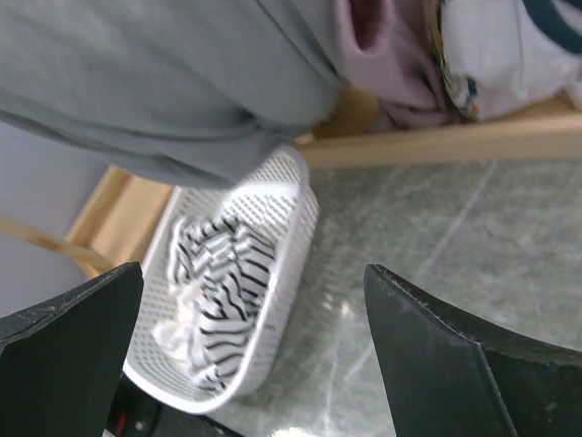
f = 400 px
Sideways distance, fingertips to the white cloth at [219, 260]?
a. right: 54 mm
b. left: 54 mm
b. left: 54 mm
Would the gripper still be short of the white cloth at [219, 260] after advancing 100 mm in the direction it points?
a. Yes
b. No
a. Yes
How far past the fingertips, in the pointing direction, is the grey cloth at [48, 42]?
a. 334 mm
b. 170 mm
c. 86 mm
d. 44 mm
b. 170 mm
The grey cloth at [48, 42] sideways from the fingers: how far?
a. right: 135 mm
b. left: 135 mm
b. left: 135 mm
